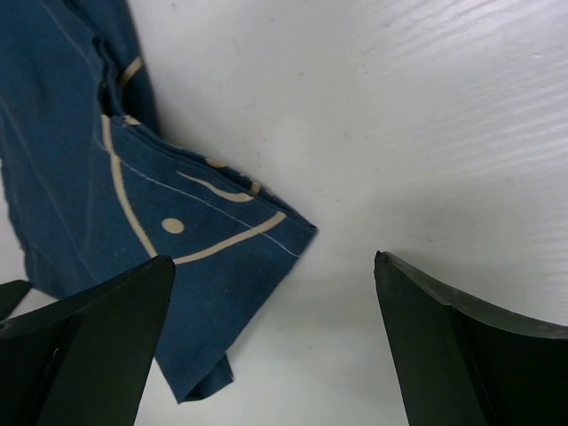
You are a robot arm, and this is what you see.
From where the picture was taken, the blue cloth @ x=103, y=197 is about 19.7 centimetres away.
